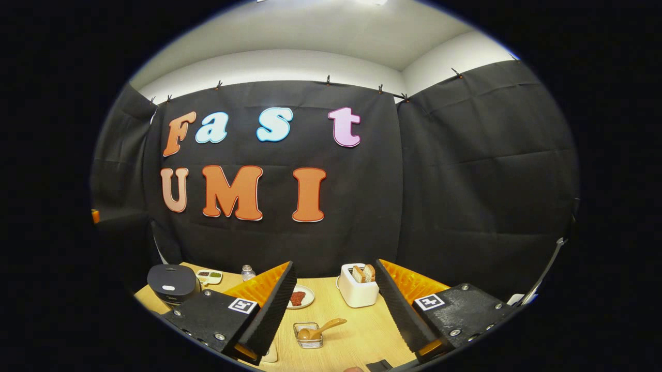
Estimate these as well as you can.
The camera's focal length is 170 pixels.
The spot at pixel x=298, y=84 is at a depth of 79.7 cm.
The estimated depth of the spot at pixel x=374, y=255 from the camera is 89.6 cm.
A string stretched from the spot at pixel x=321, y=92 to the spot at pixel x=259, y=171 would measure 63.6 cm.
